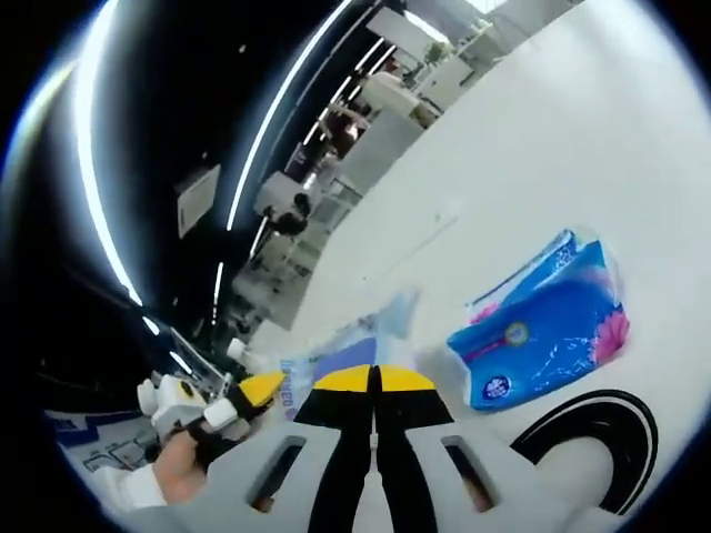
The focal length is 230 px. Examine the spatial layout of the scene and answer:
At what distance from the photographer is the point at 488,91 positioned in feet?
1.510

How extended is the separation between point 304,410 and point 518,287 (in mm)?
184

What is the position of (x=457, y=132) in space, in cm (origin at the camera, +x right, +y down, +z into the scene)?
(21.8, -31.5, 49.8)

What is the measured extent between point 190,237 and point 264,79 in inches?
116.04

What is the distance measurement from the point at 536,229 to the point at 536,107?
259 mm

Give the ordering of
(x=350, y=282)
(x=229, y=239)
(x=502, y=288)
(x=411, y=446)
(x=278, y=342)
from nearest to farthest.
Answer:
(x=411, y=446) → (x=502, y=288) → (x=350, y=282) → (x=278, y=342) → (x=229, y=239)

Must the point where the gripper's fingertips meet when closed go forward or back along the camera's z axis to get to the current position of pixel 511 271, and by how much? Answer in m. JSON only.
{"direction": "forward", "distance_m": 0.063}

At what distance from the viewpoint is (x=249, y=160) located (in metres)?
3.801

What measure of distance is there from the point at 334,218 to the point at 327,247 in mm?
2025

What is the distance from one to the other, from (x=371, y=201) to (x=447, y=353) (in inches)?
28.10

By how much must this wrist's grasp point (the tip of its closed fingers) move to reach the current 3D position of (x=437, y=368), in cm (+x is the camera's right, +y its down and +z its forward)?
(5.4, 5.1, 7.7)

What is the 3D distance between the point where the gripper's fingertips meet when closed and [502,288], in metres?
0.130

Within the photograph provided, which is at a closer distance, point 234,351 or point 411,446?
point 411,446

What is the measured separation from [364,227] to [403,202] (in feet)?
0.676

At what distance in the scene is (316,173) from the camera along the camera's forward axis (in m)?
3.637

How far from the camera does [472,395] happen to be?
0.143 m

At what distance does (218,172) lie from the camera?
9.514ft

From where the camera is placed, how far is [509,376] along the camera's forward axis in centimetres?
13.1

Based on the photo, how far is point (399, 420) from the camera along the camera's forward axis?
0.061 metres

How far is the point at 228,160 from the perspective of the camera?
3.174 meters

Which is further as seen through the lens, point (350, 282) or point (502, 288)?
point (350, 282)

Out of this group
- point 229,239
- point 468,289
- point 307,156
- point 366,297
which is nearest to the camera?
point 468,289

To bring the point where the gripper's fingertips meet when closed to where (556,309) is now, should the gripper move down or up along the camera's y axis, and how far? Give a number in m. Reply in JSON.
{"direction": "up", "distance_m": 0.021}

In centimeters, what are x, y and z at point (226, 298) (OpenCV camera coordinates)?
(-336.3, 92.7, 472.5)

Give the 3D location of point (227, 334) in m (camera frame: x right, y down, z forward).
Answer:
(-3.234, 1.731, 4.433)

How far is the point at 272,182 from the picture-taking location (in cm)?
503.9

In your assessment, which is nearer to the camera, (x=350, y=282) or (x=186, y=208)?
(x=350, y=282)
